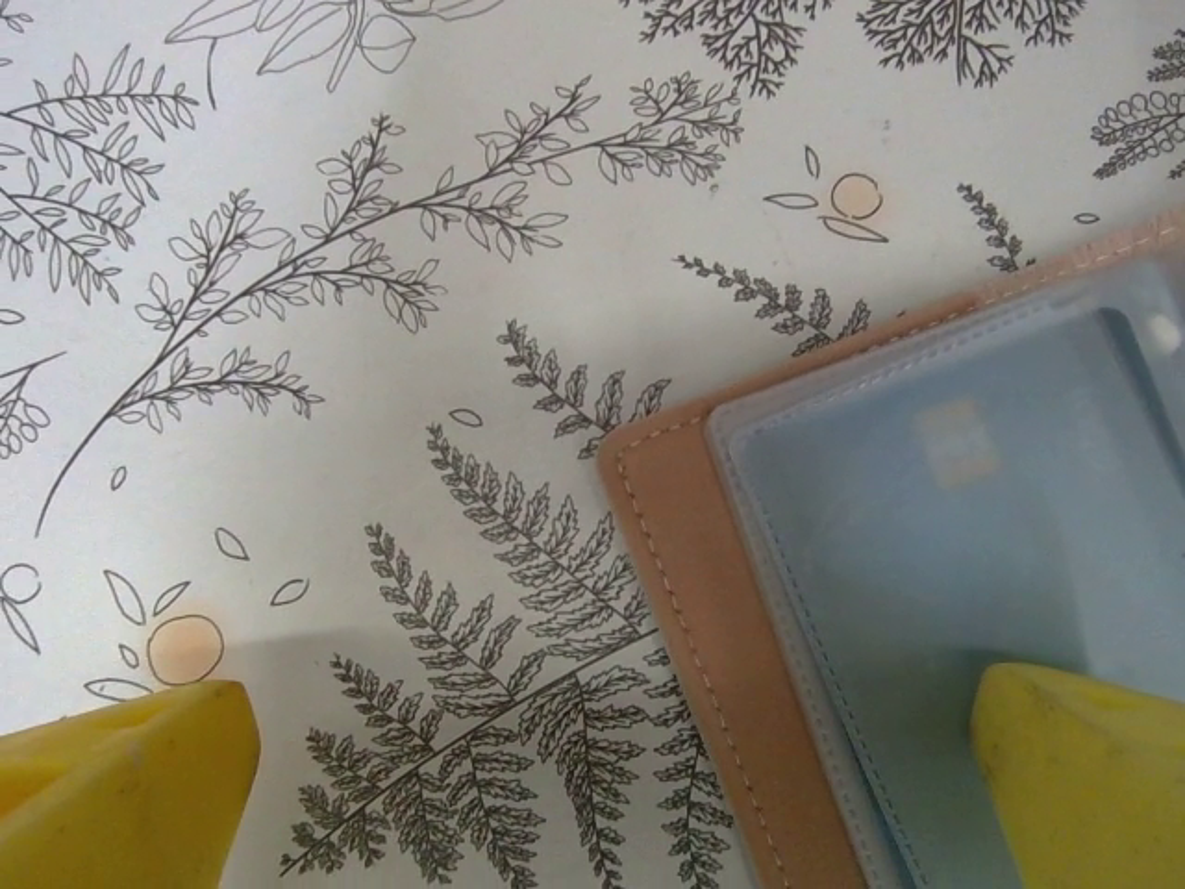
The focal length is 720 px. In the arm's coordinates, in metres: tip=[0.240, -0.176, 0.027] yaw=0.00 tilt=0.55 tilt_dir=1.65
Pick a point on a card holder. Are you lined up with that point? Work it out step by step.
Card holder: at (817, 823)
Where the gripper would land: (617, 684)
Offset right in the picture ~ 0.028 m
Offset up in the picture ~ -0.018 m
Picture right, in the arm's axes = (cos(yaw), sin(yaw)) = (cos(0.00), sin(0.00)) = (1.000, 0.000)
Picture up, in the arm's axes = (-sin(yaw), cos(yaw)) = (0.000, 1.000)
Move = offset right * picture right + offset up * picture up = 0.028 * (1.000, 0.000) + (-0.018) * (0.000, 1.000) = (0.028, -0.018) m
Goal = tip + move = (0.240, -0.176) + (0.028, -0.018) = (0.268, -0.194) m
Length of the move = sqrt(0.028**2 + (-0.018)**2) = 0.033 m
Lined up (within 0.02 m)? 0.033 >= 0.02, so no
